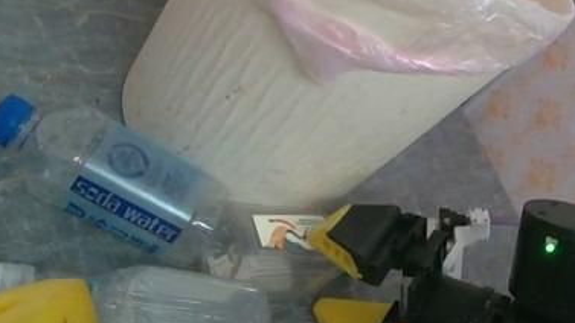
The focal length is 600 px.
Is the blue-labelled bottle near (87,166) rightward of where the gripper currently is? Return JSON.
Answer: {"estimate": false}
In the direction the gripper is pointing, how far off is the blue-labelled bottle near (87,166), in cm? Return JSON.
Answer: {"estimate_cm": 24.5}
